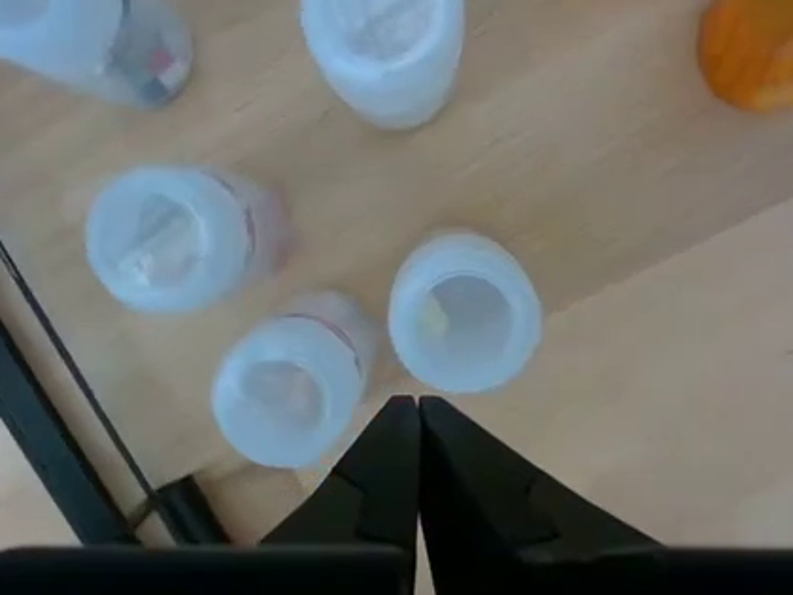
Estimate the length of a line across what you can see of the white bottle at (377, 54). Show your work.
Physical span ~ 3.1 cm
Edge pixels: (312, 54), (459, 54)
Span in the image = 459 - 312 = 147 px
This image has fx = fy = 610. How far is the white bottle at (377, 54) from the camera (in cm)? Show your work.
Distance = focal length * physical span / span in the image = 610 * 3.1 / 147 = 12.9 cm
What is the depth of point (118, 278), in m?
0.133
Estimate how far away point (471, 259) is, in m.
0.126
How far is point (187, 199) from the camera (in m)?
0.129
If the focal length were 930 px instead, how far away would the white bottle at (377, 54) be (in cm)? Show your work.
Distance = focal length * physical span / span in the image = 930 * 3.1 / 147 = 19.6 cm
